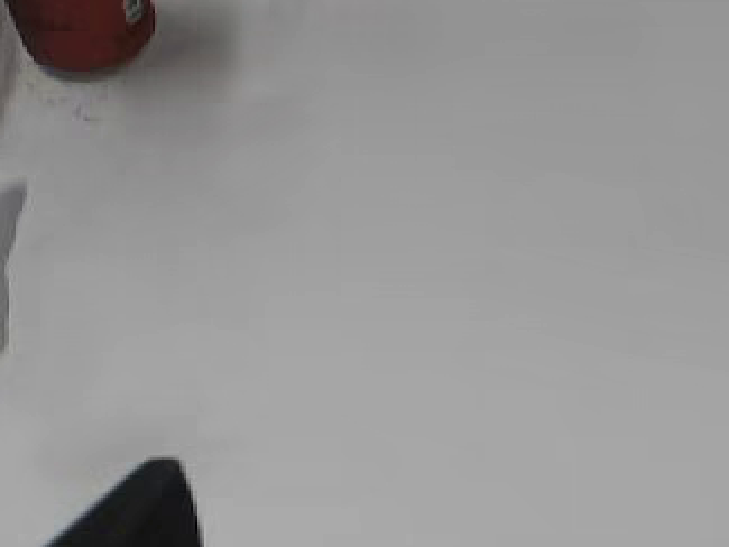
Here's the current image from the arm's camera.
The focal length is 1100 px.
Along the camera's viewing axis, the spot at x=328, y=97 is 0.476 meters out.
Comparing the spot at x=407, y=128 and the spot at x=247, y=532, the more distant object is the spot at x=407, y=128.
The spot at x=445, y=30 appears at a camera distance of 0.496 meters.
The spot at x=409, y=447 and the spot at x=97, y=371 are 0.115 meters apart.
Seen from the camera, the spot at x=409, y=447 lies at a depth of 0.376 meters.
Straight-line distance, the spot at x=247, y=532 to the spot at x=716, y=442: 0.161 meters.
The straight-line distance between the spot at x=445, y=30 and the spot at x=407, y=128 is 0.061 meters.
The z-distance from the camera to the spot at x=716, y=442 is 0.368 meters.
